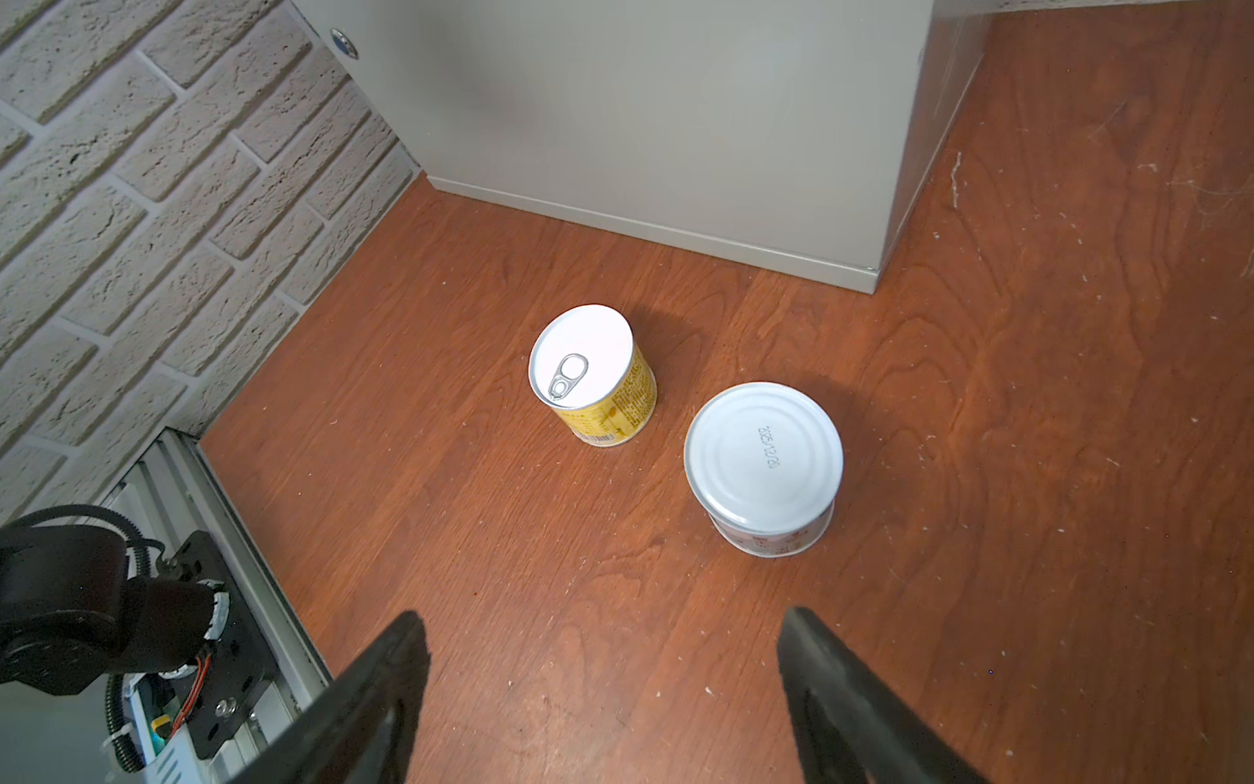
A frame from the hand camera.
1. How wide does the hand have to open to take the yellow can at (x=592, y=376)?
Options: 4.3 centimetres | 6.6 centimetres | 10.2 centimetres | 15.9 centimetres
6.6 centimetres
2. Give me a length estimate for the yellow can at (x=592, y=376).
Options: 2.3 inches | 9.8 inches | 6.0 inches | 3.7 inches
3.7 inches
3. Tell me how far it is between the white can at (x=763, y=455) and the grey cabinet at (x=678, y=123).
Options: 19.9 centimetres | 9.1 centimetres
19.9 centimetres
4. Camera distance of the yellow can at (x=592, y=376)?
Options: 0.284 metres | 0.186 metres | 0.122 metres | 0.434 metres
0.284 metres
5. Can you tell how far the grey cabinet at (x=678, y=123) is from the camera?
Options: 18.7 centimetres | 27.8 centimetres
27.8 centimetres
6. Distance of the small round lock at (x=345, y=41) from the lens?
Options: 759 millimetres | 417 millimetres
417 millimetres
